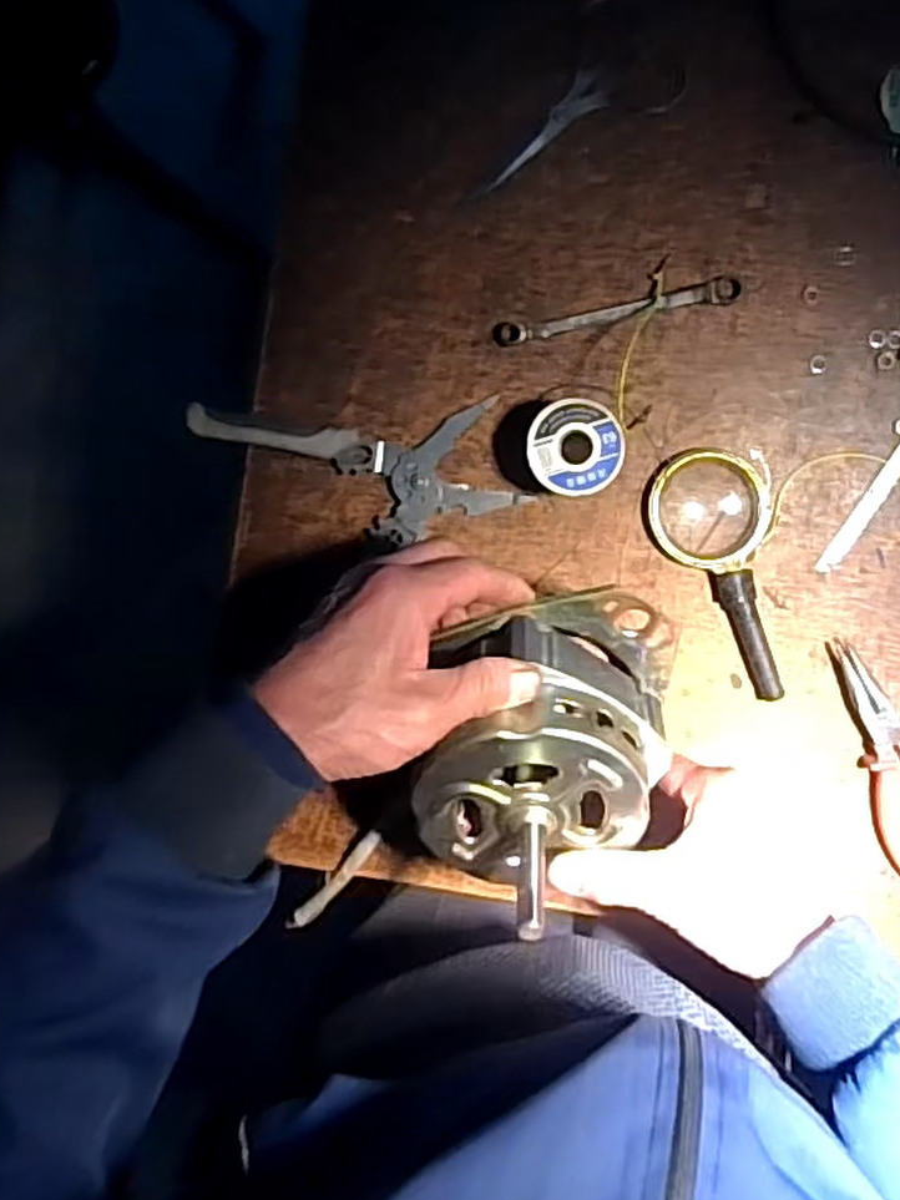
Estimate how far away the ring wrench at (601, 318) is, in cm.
50.1
